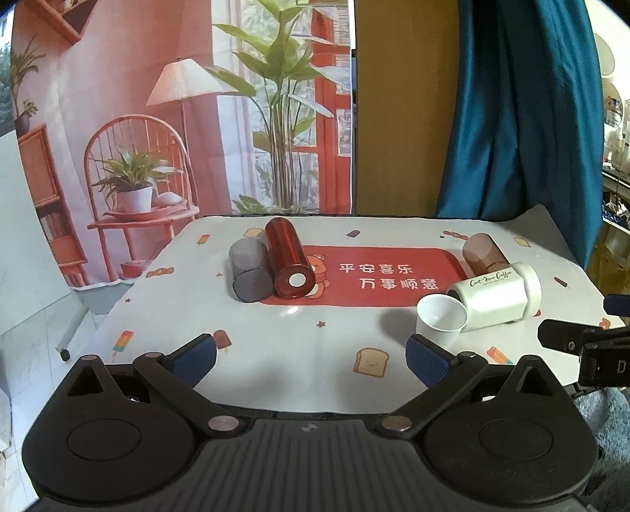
- So how far away from us is the point at (x=202, y=183) in this picture?
- About 0.841 metres
- So how far away from us is the point at (x=406, y=181) in this picture?
- About 0.748 metres
- So how far away from us is the point at (x=322, y=235) in this picture?
- About 0.622 metres
- So how far away from us is the point at (x=167, y=372) in this picture?
- About 0.080 metres
- So how far away from us is the point at (x=433, y=242) in this picture?
- About 0.587 metres
- So how far away from us is the point at (x=462, y=253) in this picture?
- About 0.503 metres
- Compute the depth of the point at (x=252, y=230) in camera coordinates.
- About 0.655 metres
- Estimate how far the point at (x=433, y=242) lies from the point at (x=252, y=230) in the physical scene.
- About 0.400 metres
